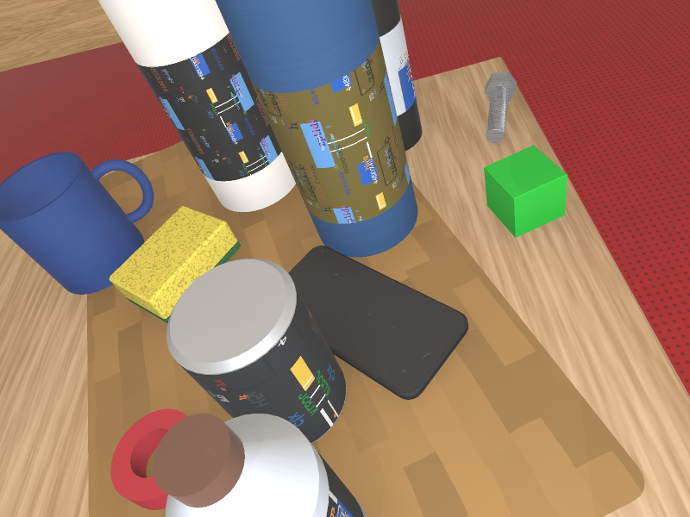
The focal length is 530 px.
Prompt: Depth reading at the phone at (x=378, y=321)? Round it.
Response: 37 cm

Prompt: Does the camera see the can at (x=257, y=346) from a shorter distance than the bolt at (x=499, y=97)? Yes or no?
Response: Yes

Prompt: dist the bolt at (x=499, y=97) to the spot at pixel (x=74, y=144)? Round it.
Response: 217 cm

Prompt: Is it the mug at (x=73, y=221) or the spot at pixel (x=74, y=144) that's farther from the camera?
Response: The spot at pixel (x=74, y=144)

